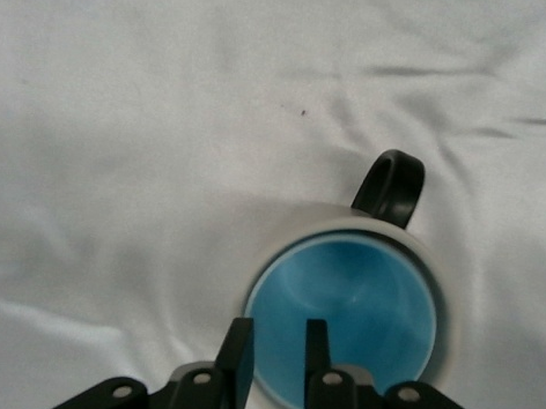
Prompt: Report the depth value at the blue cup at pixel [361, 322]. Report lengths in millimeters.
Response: approx. 220 mm

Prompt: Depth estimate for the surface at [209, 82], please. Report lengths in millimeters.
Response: approx. 252 mm

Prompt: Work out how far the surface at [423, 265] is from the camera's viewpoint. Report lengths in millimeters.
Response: approx. 180 mm

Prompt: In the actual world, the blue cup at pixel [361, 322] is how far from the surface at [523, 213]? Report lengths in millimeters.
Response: approx. 126 mm

